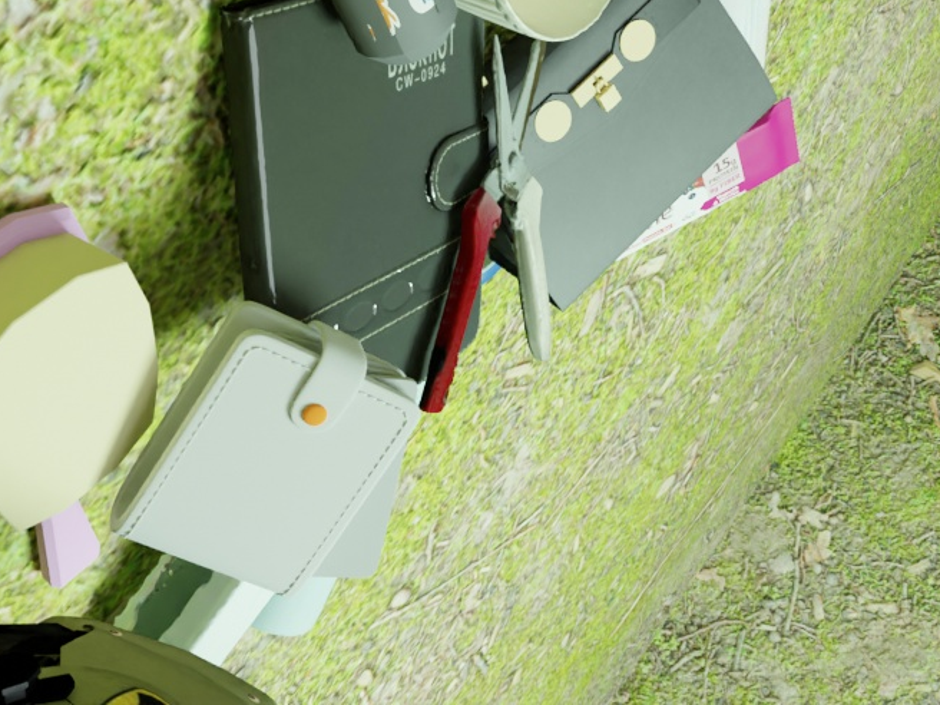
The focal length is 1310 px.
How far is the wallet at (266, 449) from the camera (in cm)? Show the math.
Opposite edges: (337, 329), (206, 568)
Real size ~ 11.4 cm
Apparent size = sqrt((337 - 206)**2 + (568 - 329)**2) = 273 px
Depth = focal length * real size / apparent size = 1310 * 11.4 / 273 = 54.7 cm
